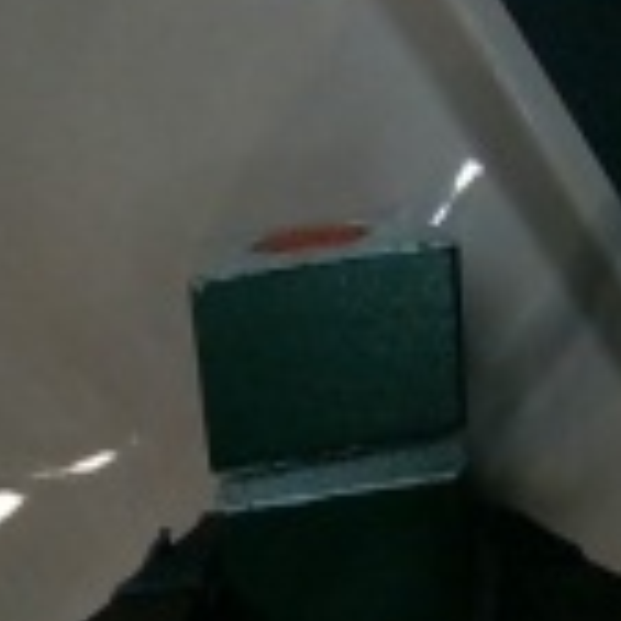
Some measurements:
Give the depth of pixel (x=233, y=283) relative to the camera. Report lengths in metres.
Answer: approx. 0.116 m
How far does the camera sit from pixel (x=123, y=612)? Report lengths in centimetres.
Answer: approx. 10.3 cm
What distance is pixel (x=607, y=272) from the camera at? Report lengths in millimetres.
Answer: approx. 158 mm
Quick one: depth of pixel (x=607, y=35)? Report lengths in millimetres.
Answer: approx. 155 mm
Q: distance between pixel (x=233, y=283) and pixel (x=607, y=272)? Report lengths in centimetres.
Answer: approx. 7.6 cm
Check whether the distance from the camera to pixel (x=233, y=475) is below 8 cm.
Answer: no
